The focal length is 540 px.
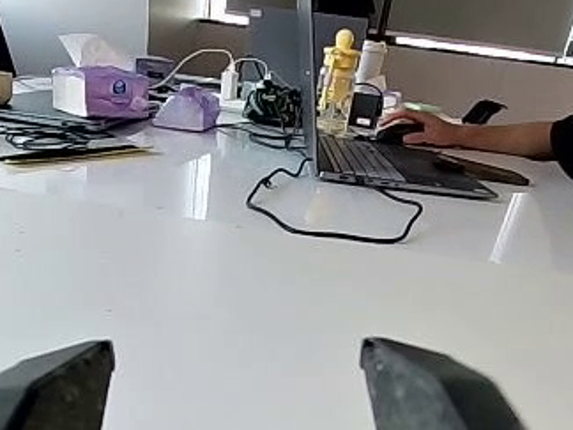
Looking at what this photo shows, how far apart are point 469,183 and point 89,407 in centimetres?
78.8

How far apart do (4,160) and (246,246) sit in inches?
13.11

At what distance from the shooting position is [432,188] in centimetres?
75.3

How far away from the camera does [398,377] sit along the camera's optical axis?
0.273 feet

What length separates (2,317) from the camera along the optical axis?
286 mm

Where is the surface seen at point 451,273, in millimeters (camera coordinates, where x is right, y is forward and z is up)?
(137, 452, -49)

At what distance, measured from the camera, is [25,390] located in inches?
2.66

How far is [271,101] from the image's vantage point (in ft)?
3.615

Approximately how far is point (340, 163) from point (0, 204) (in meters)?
0.461

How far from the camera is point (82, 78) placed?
2.825ft

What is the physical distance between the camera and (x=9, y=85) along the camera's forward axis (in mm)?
910

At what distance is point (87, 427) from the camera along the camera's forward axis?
8.4 cm

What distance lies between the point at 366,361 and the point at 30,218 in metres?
0.405

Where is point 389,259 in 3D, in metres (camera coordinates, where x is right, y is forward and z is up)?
(0.088, 0.463, -0.038)

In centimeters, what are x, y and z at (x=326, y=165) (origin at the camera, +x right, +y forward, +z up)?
(5.3, 75.9, 6.4)

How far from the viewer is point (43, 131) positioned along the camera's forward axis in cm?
74.2
